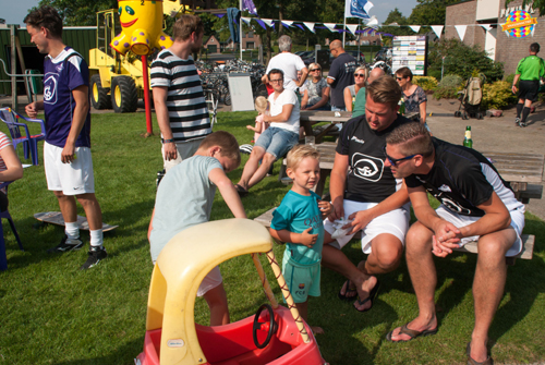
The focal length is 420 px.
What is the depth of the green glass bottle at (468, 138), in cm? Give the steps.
Endpoints: (468, 125), (467, 147)
Actual size ≈ 22.3 cm
Apparent size = √((468 - 467)² + (147 - 125)²) = 22 px
Depth = focal length × actual size / apparent size = 420 × 22.3 / 22 = 425.7 cm
